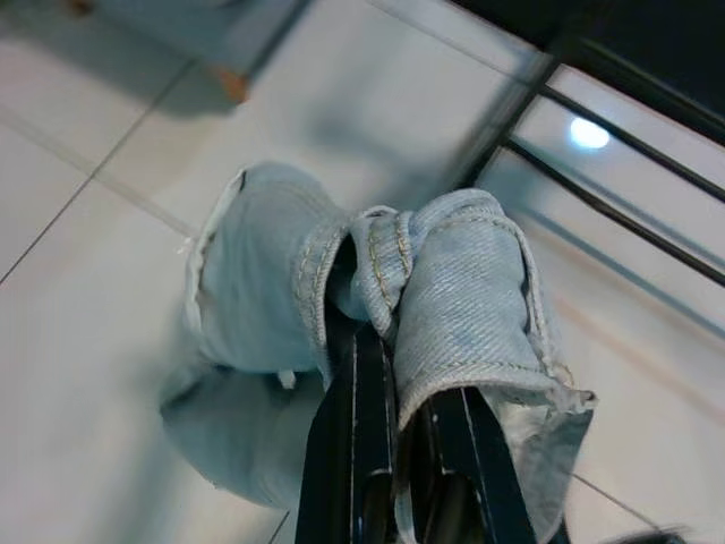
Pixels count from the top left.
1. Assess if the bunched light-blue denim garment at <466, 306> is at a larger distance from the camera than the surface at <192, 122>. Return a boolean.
False
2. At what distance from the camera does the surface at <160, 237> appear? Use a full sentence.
From the lens, the surface at <160, 237> is about 80.5 cm away.
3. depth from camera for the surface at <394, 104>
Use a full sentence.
The distance from the camera to the surface at <394, 104> is 87.1 cm.
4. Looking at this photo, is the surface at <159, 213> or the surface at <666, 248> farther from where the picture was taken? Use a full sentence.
Ranking the surface at <159, 213> and the surface at <666, 248> by depth, the farther comes out as the surface at <159, 213>.
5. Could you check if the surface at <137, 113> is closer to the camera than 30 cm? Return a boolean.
False
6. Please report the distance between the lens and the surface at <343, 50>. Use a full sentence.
Looking through the camera, the surface at <343, 50> is about 90.0 cm away.
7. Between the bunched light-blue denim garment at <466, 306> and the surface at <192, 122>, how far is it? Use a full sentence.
The estimated distance from the bunched light-blue denim garment at <466, 306> to the surface at <192, 122> is 89.8 cm.
